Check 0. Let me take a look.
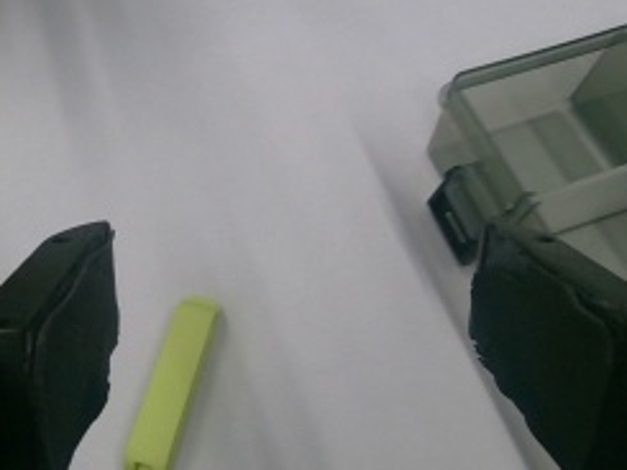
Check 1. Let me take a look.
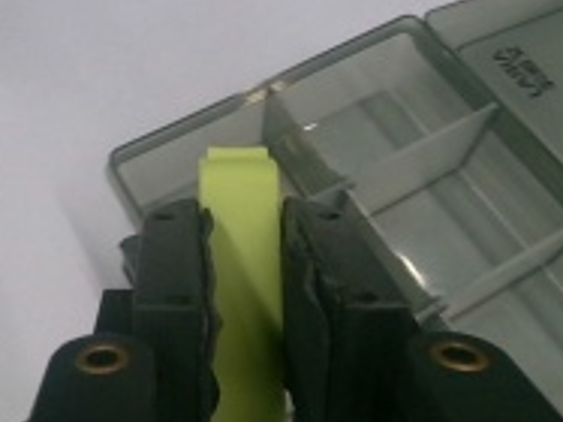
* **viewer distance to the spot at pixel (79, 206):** 0.252 m
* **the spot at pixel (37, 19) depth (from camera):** 0.295 m
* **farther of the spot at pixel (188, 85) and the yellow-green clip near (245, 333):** the spot at pixel (188, 85)
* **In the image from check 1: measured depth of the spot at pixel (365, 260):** 0.081 m
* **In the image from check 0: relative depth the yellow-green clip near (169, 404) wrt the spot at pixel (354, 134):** -0.059 m
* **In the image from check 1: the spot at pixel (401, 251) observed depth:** 0.256 m
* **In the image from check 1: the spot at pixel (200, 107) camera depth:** 0.279 m
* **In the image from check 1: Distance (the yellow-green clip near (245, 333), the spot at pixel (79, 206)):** 0.180 m
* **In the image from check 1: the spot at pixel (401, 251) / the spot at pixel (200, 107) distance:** 0.102 m
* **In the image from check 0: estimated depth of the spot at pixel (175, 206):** 0.206 m
